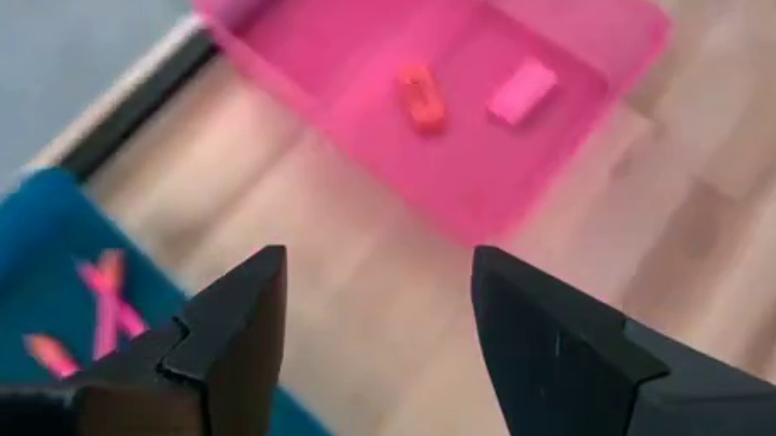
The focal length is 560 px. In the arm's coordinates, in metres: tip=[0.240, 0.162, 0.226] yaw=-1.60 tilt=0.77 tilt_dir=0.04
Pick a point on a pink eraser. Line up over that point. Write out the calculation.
Pink eraser: pixel (527, 88)
Where the gripper would land: (388, 377)
Gap right in the picture ≈ 0.105 m
Gap up in the picture ≈ 0.191 m
Picture right, in the arm's axes = (cos(yaw), sin(yaw)) = (cos(-1.60), sin(-1.60)) = (-0.029, -1.000)
Picture up, in the arm's axes = (-sin(yaw), cos(yaw)) = (1.000, -0.029)
Move = gap right * picture right + gap up * picture up = 0.105 * (-0.029, -1.000) + 0.191 * (1.000, -0.029) = (0.188, -0.111) m
Goal = tip + move = (0.240, 0.162) + (0.188, -0.111) = (0.428, 0.051) m
Distance to move = sqrt(0.188^2 + (-0.111)^2) = 0.218 m
Lined up before moving (within 0.02 m)? 0.218 >= 0.02, so no
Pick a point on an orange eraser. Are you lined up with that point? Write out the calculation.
Orange eraser: pixel (421, 93)
Where the gripper would land: (388, 377)
Gap right in the picture ≈ 0.030 m
Gap up in the picture ≈ 0.190 m
Picture right, in the arm's axes = (cos(yaw), sin(yaw)) = (cos(-1.60), sin(-1.60)) = (-0.029, -1.000)
Picture up, in the arm's axes = (-sin(yaw), cos(yaw)) = (1.000, -0.029)
Move = gap right * picture right + gap up * picture up = 0.030 * (-0.029, -1.000) + 0.190 * (1.000, -0.029) = (0.189, -0.036) m
Goal = tip + move = (0.240, 0.162) + (0.189, -0.036) = (0.429, 0.126) m
Distance to move = sqrt(0.189^2 + (-0.036)^2) = 0.192 m
Lined up (within 0.02 m)? 0.192 >= 0.02, so no
